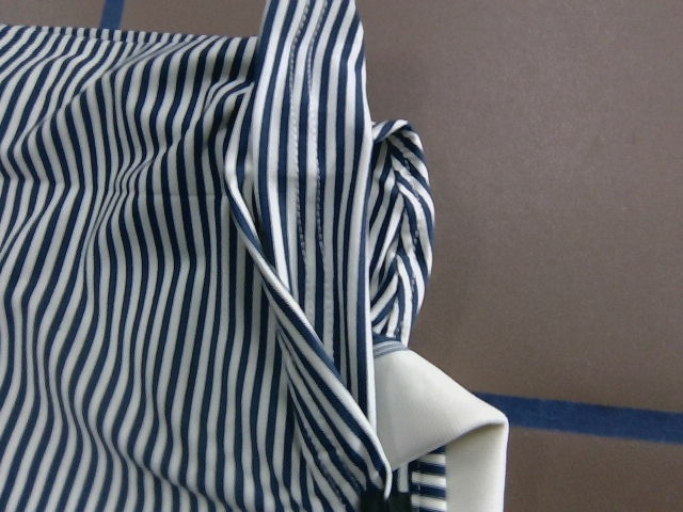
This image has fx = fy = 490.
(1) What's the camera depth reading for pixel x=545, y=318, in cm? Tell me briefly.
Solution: Close to 17.3 centimeters.
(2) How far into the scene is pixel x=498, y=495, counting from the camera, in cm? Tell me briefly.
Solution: Close to 16.0 centimeters.
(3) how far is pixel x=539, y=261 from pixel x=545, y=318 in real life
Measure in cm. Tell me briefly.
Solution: Around 2.0 centimeters, point to point.
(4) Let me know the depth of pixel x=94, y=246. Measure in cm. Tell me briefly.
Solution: 19.5 centimeters.
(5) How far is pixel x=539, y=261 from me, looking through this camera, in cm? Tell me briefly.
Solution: It's roughly 17.6 centimeters from the lens.
